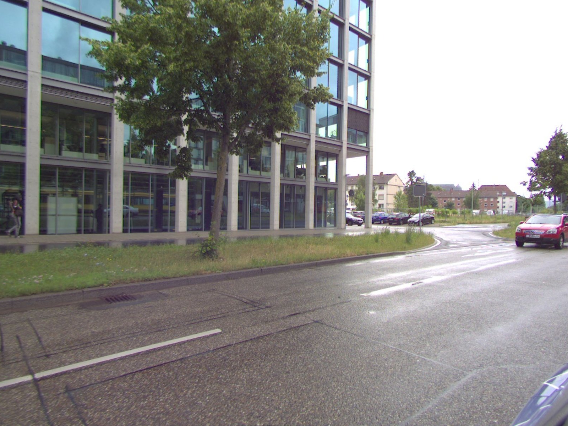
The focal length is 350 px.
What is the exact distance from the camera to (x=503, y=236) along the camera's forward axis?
22.9m

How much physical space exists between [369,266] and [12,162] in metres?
17.7

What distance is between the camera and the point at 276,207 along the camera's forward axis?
2589 cm

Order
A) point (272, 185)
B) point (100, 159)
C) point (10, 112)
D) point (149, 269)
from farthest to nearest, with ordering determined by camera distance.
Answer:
point (272, 185)
point (100, 159)
point (10, 112)
point (149, 269)

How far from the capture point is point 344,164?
3106 centimetres

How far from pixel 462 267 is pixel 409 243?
635 centimetres

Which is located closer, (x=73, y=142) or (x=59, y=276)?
(x=59, y=276)

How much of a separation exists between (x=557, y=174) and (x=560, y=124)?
4837 millimetres

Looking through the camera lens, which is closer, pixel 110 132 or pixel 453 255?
pixel 453 255

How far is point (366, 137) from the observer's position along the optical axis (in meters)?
34.1

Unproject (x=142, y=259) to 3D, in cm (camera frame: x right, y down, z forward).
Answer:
(-404, 128, 996)

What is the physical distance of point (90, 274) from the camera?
726 cm

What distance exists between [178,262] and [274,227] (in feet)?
56.0

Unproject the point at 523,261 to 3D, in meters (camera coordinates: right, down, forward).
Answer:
(7.52, 1.46, 11.37)

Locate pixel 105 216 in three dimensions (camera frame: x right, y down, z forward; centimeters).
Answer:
(-1020, 19, 1985)

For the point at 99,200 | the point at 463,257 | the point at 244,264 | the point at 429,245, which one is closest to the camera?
the point at 244,264

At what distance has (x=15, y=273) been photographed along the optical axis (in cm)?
720

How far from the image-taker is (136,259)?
379 inches

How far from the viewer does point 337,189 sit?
33537 mm

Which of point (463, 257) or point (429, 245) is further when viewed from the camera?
point (429, 245)

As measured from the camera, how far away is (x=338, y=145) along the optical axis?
30729mm

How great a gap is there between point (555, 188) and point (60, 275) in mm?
45623

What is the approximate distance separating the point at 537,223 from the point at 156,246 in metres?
17.2
